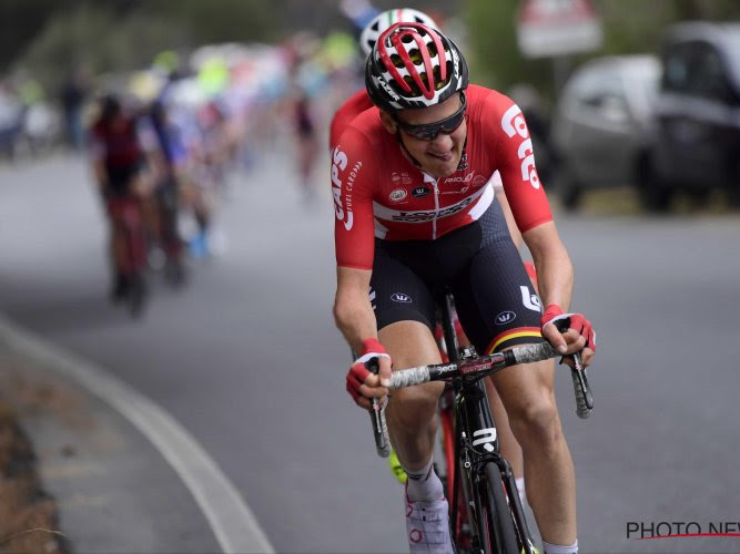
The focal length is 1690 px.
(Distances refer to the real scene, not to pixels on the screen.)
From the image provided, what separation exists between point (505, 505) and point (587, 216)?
642 inches

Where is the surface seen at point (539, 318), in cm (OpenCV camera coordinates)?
(53, 13, 523)

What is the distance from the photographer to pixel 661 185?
19.6 m

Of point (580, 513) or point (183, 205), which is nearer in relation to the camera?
point (580, 513)

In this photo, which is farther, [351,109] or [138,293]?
[138,293]

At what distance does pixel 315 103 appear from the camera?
1942 inches

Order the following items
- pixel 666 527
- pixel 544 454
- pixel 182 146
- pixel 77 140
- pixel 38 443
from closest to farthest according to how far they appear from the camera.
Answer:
pixel 544 454 → pixel 666 527 → pixel 38 443 → pixel 182 146 → pixel 77 140

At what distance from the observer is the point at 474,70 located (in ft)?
109

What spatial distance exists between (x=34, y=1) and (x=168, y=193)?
915cm

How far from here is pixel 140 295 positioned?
15302mm

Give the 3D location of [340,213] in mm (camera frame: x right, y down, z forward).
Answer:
(-93, -197, 5223)

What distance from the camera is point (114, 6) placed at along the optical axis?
25.1m

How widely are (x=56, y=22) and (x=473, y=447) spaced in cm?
2299

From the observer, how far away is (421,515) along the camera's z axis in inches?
215

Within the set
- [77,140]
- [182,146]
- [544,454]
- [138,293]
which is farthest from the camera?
[77,140]

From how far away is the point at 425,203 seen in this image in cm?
531

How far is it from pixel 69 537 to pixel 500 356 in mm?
2894

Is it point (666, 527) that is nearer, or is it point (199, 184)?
point (666, 527)

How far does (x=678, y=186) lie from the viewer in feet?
63.6

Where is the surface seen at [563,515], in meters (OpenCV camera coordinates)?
(0.57, 0.71, 4.99)

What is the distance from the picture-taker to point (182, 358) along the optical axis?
1240cm

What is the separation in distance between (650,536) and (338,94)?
3770 cm

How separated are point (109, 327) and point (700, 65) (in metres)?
7.80
